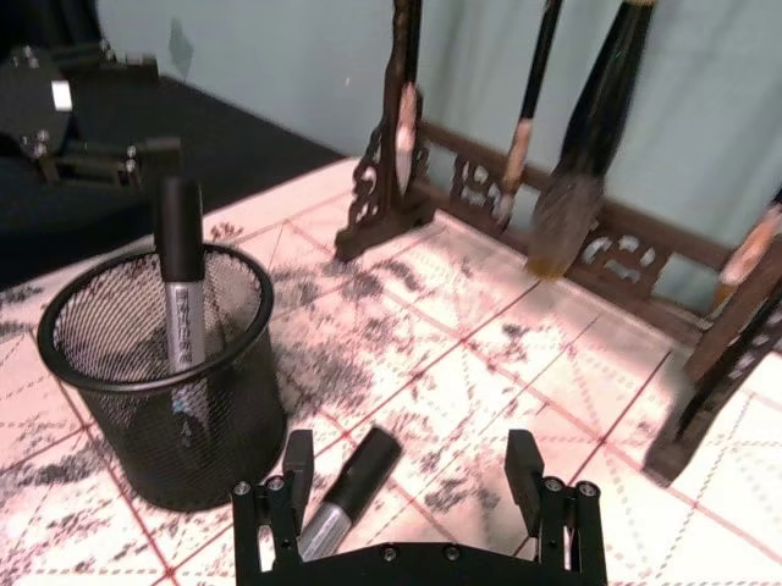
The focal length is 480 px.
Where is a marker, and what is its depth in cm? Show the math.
Location: (348, 487)
Edge pixels: (332, 486), (366, 509)
Apparent size = sqrt((366 - 332)^2 + (509 - 486)^2) = 41 px
Real size ≈ 2.0 cm
Depth = focal length * real size / apparent size = 480 * 2.0 / 41 = 23.4 cm
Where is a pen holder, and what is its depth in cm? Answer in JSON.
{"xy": [157, 404], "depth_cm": 17.7}
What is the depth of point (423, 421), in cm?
27.2
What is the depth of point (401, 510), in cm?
23.4
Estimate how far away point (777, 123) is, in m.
0.282
